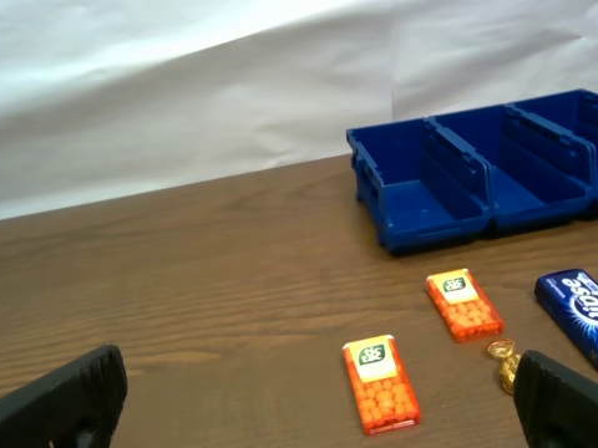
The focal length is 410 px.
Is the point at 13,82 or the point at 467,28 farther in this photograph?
the point at 467,28

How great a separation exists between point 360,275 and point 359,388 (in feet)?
0.43

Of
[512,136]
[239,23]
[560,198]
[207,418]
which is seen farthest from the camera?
[239,23]

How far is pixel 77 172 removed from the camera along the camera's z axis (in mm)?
591

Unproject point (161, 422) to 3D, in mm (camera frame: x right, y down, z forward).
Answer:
(-94, 137, 279)

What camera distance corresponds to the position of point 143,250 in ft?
1.55

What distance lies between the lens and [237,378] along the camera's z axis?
0.30 m

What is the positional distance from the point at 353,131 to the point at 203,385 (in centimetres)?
32.5

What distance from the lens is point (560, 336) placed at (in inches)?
11.15

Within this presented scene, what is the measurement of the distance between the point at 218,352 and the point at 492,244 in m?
0.27

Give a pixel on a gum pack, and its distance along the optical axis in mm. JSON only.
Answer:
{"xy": [597, 320], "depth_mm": 258}

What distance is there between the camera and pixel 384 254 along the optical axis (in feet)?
1.30

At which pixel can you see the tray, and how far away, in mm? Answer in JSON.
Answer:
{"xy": [507, 162], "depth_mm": 475}

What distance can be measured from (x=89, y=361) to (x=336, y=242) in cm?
35.1

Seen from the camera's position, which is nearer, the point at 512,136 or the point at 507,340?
the point at 507,340

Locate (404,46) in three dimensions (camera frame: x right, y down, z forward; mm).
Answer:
(149, -250, 564)

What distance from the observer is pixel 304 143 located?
0.62 metres

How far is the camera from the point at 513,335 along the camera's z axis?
292 millimetres

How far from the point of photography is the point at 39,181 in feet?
1.94
